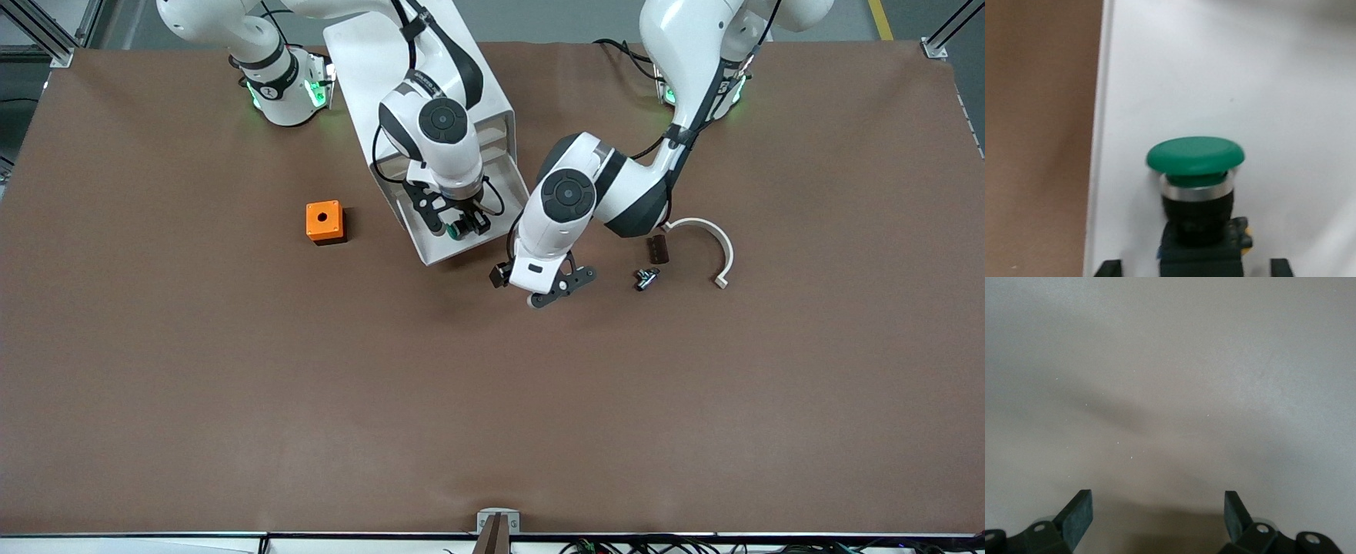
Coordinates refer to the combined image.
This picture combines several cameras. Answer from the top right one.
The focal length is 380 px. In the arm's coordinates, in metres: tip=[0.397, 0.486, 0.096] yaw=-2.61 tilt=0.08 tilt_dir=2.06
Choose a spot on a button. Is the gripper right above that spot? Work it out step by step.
Button: at (1195, 237)
Spot straight below the gripper: (1195, 274)
Offset right in the picture ~ 0.001 m
Offset up in the picture ~ 0.021 m
Picture right, in the arm's axes = (cos(yaw), sin(yaw)) = (cos(-2.61), sin(-2.61)) = (-0.862, -0.507)
Picture up, in the arm's axes = (-sin(yaw), cos(yaw)) = (0.507, -0.862)
Move = offset right * picture right + offset up * picture up = 0.001 * (-0.862, -0.507) + 0.021 * (0.507, -0.862) = (0.010, -0.019) m
New position = tip + move = (0.397, 0.486) + (0.010, -0.019) = (0.407, 0.467) m
Distance to move = sqrt(0.010**2 + (-0.019)**2) = 0.021 m
Lined up (within 0.02 m)? 0.021 >= 0.02, so no
